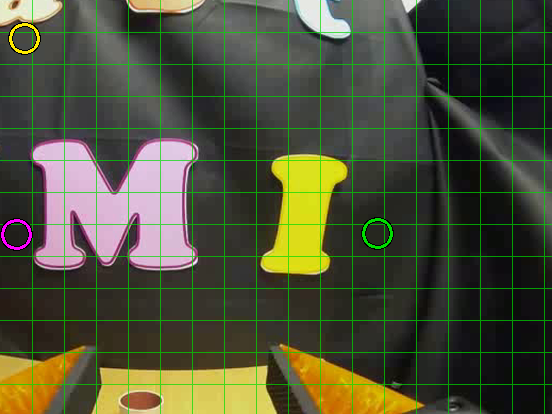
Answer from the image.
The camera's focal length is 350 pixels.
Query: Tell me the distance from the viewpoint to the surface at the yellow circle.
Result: 54.2 cm
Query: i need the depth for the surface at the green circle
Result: 84.9 cm
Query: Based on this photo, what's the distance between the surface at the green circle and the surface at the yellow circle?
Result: 102.0 cm
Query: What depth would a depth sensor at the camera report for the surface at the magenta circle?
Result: 58.1 cm
